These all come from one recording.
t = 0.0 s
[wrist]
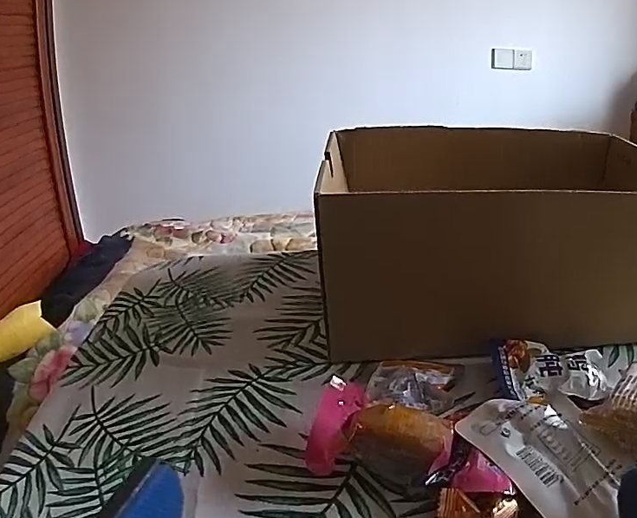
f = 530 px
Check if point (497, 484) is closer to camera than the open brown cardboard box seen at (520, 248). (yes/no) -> yes
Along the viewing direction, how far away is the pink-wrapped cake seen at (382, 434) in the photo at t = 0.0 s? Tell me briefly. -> 25.2cm.
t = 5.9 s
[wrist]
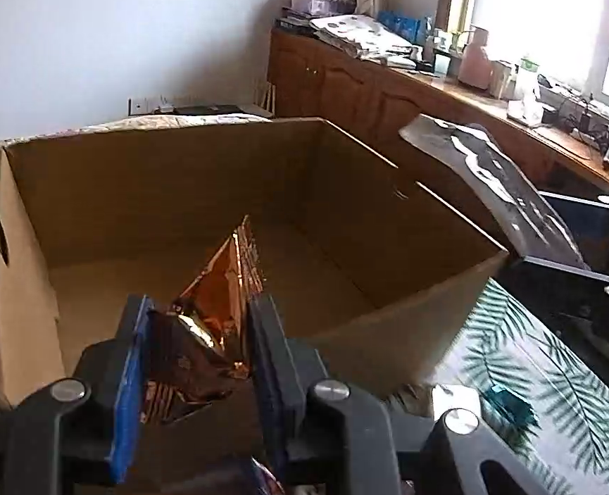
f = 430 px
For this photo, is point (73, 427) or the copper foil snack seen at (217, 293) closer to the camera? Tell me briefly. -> Looks like point (73, 427).
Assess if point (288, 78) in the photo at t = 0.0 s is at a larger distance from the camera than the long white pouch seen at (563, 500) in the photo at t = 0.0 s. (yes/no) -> yes
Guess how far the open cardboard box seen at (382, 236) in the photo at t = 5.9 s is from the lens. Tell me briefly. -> 38.4cm, roughly.
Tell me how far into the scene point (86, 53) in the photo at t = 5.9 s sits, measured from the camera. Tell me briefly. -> Close to 161.6cm.
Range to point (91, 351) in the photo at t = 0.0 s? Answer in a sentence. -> It's roughly 41.4cm from the lens.
